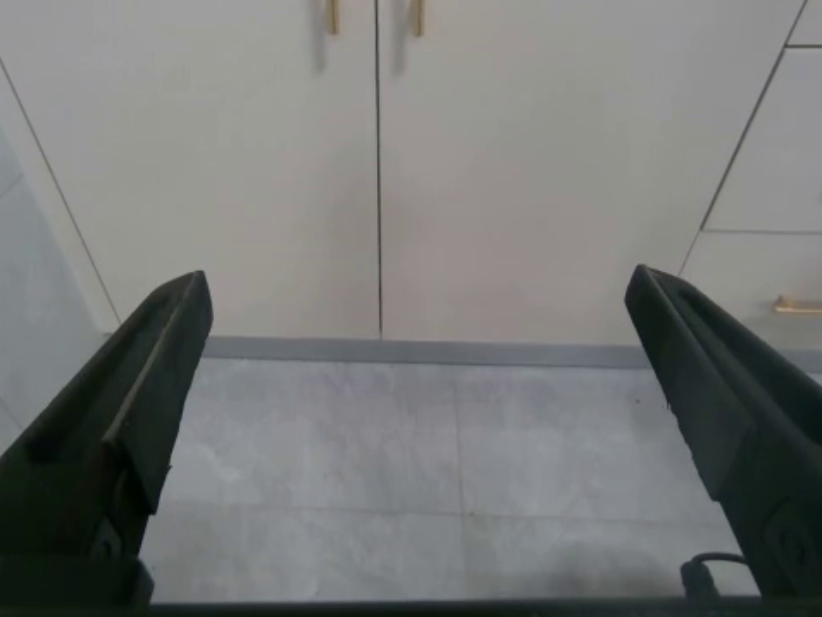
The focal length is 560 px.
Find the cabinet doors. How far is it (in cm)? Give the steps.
Pixel: (555, 152)
Edge pixels: (381, 170), (724, 170)
Size in pixels = 724 - 381 = 343 px
Actual size ≈ 42.2 cm
Distance from the camera = focal length · actual size / size in pixels = 560 · 42.2 / 343 = 68.9 cm
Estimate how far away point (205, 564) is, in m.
0.765
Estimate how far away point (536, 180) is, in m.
0.704
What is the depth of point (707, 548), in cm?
77.6
